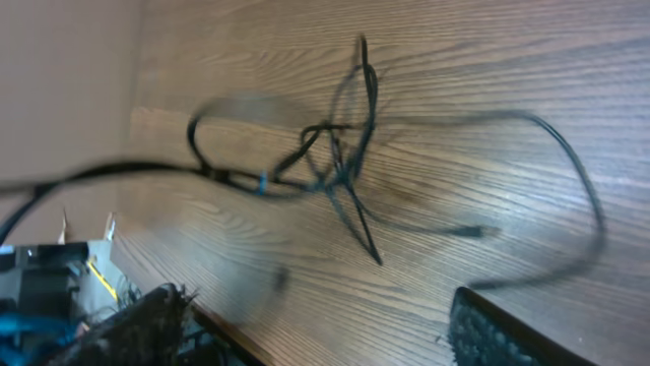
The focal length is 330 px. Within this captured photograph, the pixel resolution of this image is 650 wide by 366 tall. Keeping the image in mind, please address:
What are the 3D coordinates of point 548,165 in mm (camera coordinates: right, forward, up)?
(210, 303, 15)

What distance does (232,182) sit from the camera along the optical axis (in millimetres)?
591

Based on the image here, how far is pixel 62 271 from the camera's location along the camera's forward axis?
3.321 m

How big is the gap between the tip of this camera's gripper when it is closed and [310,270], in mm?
385

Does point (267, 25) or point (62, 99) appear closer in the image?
point (267, 25)

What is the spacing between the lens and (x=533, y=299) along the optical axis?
30.4cm

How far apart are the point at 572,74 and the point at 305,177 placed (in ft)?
1.076

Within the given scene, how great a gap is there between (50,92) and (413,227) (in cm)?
85.7

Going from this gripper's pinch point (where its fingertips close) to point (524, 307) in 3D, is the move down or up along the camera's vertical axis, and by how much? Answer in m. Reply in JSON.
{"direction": "down", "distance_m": 0.084}

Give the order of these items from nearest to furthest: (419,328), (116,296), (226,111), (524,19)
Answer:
(524,19), (419,328), (226,111), (116,296)

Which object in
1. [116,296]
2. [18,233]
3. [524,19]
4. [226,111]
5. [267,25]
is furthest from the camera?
[116,296]

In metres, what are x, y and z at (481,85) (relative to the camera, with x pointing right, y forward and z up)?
(0.167, 0.343, 0.100)

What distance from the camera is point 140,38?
0.868 m

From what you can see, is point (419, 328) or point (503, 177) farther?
point (419, 328)

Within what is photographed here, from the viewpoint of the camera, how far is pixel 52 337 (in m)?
2.894

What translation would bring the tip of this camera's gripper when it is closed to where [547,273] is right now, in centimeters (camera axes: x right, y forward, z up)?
(20.7, 20.4, -5.0)

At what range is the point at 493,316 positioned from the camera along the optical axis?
74 millimetres

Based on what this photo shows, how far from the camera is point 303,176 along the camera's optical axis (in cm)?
48.7

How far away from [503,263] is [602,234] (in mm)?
83

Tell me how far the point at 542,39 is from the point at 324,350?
1.446ft

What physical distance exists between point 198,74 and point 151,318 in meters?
0.694

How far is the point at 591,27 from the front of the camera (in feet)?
0.952

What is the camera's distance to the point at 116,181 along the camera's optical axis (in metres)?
0.889

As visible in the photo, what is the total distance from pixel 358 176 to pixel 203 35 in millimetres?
483

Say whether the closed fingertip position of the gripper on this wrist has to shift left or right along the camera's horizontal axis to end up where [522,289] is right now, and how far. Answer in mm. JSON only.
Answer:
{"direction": "right", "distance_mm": 191}

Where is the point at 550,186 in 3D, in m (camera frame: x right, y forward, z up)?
(0.211, 0.301, -0.005)
